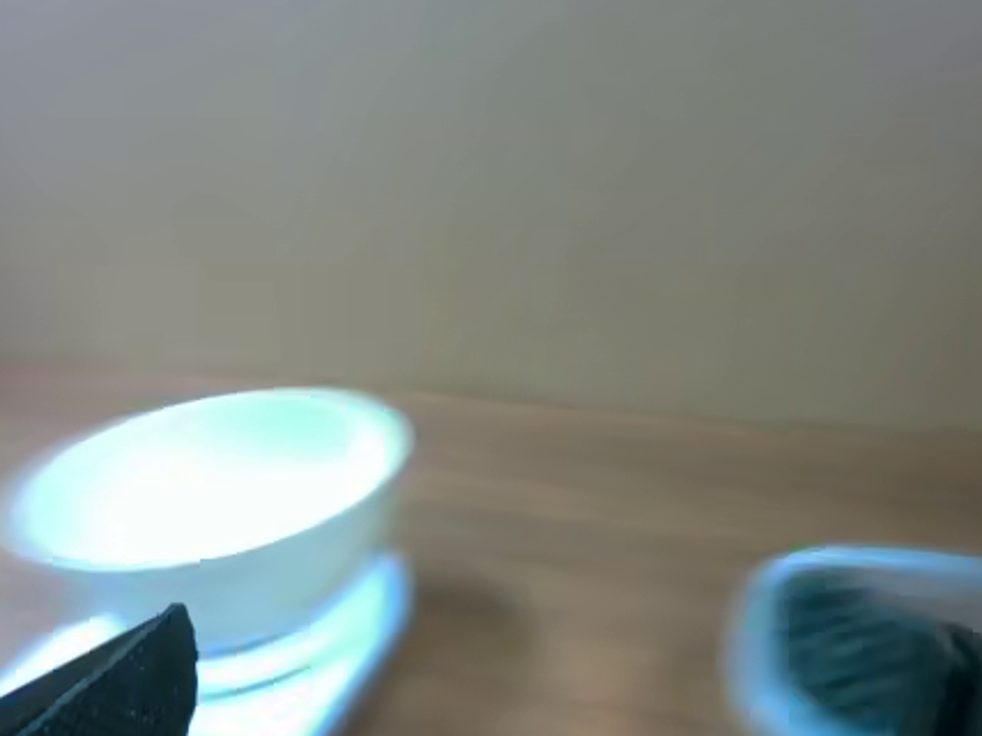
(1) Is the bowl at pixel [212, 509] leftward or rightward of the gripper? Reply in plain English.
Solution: Relative to the gripper, the bowl at pixel [212, 509] is on the left.
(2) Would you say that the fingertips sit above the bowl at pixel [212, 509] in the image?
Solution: No.
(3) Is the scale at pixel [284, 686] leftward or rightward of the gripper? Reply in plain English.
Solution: Relative to the gripper, the scale is on the left.
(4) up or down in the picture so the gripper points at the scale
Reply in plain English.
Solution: The gripper, to aim squarely at the scale, must move in the image down.
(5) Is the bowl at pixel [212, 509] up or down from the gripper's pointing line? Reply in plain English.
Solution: For pointing at the bowl at pixel [212, 509], the required vertical shift in the end effector's frame is down.
